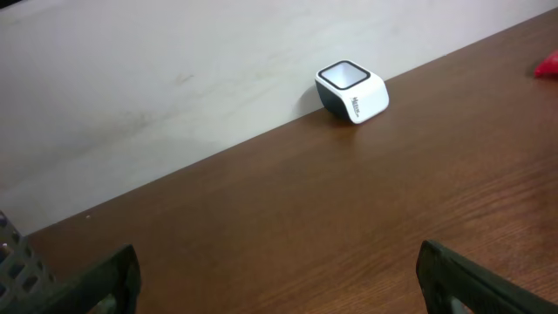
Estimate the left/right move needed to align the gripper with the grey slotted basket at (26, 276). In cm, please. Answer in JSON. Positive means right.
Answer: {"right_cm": -28.3}
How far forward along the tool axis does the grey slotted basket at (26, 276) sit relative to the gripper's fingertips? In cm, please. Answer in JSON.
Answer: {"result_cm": 15.2}
